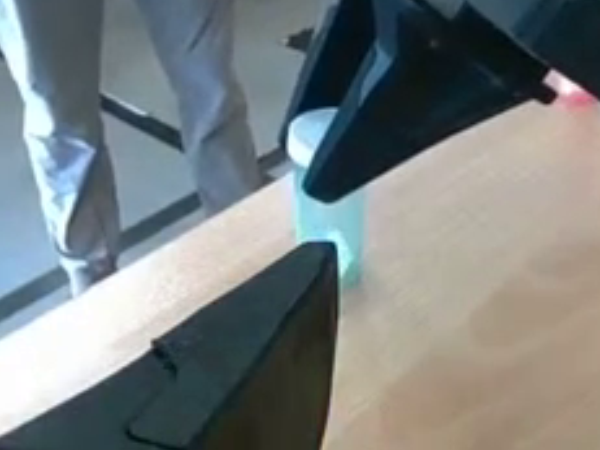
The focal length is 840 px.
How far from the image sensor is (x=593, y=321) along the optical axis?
275 mm

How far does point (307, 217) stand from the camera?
0.281 meters

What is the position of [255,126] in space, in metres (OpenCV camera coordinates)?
(-0.119, -0.288, 2.462)

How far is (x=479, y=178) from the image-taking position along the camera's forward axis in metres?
0.352

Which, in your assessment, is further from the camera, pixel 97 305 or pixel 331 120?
pixel 97 305

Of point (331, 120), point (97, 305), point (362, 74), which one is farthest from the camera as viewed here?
point (97, 305)

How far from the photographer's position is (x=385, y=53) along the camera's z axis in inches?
9.18

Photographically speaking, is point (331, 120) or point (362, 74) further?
point (331, 120)

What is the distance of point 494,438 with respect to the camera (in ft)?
0.793

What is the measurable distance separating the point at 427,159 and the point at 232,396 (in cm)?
30.9

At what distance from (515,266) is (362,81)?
10.3cm

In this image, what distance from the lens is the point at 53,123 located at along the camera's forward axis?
1452 millimetres

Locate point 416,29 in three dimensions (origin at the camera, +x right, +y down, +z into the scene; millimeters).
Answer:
(32, -54, 226)

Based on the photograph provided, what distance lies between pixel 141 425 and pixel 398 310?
23.0 centimetres

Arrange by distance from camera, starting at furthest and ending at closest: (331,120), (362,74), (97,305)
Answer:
(97,305) → (331,120) → (362,74)

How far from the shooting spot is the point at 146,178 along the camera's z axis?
2.291 metres

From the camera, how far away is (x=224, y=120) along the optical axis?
1.525 meters

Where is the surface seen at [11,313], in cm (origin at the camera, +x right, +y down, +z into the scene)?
(-58.4, 17.5, 188.0)

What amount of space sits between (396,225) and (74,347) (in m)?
0.123

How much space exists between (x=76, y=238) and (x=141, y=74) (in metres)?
1.311

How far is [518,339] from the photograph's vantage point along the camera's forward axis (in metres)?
0.272

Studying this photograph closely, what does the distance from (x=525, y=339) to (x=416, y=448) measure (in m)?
0.056
